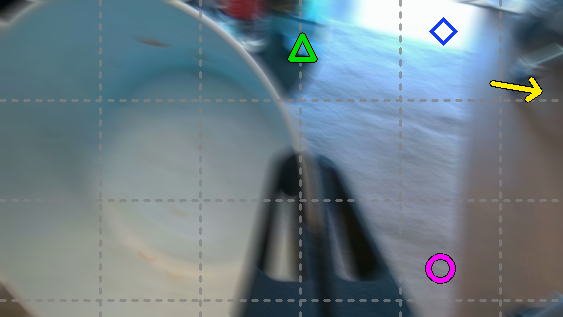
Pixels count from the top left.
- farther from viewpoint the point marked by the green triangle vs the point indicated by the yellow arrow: The point indicated by the yellow arrow.
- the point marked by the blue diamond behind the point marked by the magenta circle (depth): 2.3 feet.
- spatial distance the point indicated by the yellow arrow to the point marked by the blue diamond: 1.4 feet.
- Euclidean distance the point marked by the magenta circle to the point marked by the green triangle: 1.9 feet.
